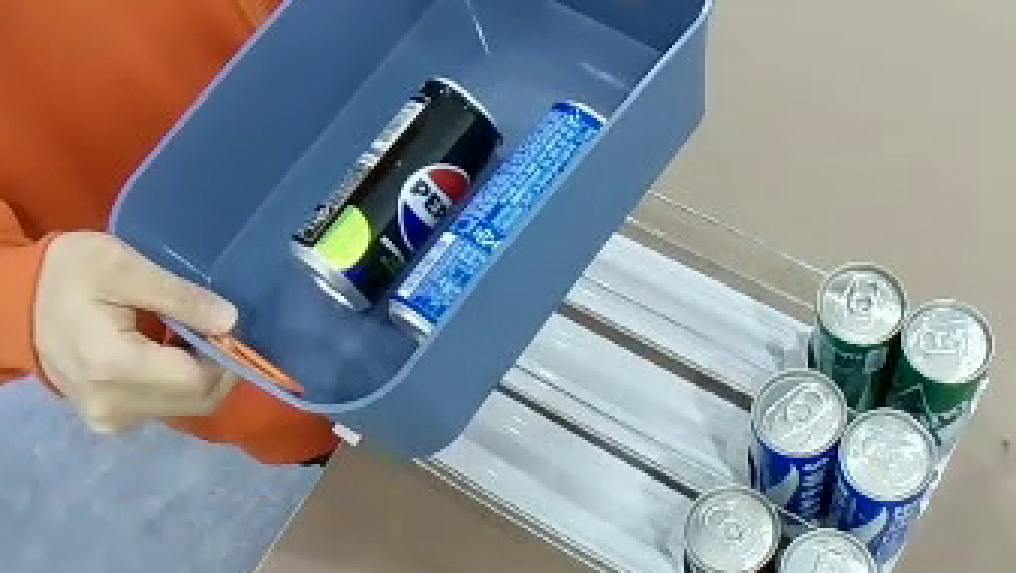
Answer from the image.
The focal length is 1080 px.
the dark can located at (423,161) broader than 0.11 m
(A) Yes
(B) No
B
I need the length of the dark can located at (423,161).
(A) 0.121 m
(B) 0.070 m
A
Find the depth of the blue can located at (887,456).
(A) 0.561 m
(B) 0.298 m
A
